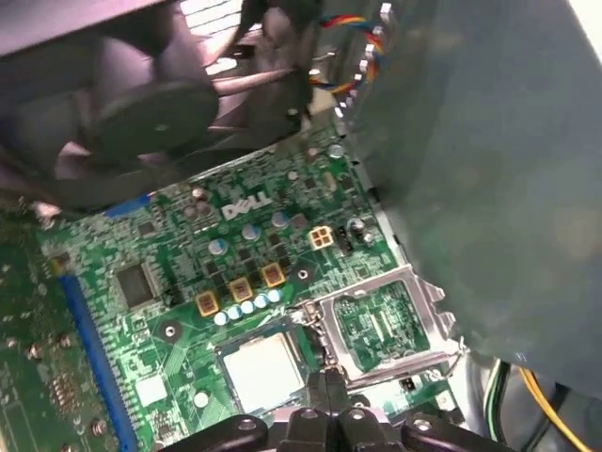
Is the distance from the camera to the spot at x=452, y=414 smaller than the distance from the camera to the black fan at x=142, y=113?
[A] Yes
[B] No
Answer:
B
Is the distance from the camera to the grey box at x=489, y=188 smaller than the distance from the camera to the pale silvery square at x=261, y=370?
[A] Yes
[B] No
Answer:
A
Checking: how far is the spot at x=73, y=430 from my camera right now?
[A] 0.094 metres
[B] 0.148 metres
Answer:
B
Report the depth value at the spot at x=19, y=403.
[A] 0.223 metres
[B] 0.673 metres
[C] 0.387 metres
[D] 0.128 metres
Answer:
D
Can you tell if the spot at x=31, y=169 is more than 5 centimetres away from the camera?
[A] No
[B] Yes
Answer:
B
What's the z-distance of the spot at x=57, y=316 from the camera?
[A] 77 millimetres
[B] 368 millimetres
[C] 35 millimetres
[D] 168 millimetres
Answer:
D
